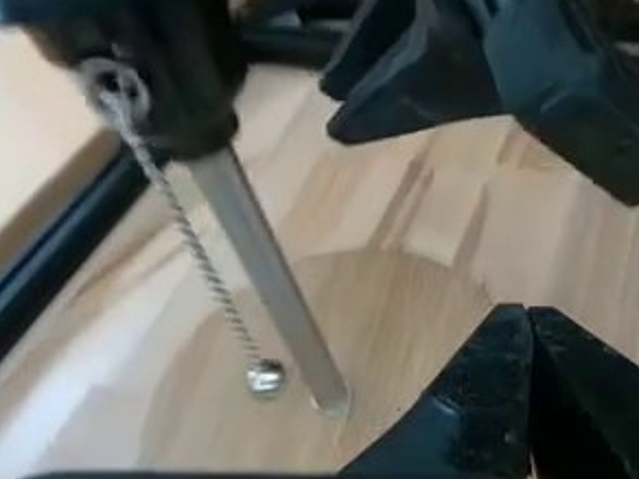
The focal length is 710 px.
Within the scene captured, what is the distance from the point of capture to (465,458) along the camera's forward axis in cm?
6.0

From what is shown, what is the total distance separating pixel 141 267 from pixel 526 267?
0.614 feet

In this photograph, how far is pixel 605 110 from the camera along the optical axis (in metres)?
0.15

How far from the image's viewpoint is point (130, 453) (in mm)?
298

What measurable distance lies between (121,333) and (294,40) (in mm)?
209

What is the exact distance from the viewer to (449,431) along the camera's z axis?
2.56 inches

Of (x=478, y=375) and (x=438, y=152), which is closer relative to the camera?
(x=478, y=375)

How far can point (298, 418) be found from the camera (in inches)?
11.21

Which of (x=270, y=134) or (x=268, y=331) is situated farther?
(x=270, y=134)

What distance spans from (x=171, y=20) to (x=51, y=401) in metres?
0.23

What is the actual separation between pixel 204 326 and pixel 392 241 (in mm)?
93

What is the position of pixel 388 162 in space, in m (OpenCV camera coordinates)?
(0.037, -0.040, 0.369)

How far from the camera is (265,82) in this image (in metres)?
0.45

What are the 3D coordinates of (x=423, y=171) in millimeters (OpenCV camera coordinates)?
(53, -35, 357)

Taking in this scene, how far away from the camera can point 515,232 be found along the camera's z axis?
1.032ft

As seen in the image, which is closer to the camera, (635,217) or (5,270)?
(635,217)

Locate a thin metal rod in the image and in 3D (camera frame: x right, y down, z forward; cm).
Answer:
(272,302), at (-1.3, 1.8, 20.9)

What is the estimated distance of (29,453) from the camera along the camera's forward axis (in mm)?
311
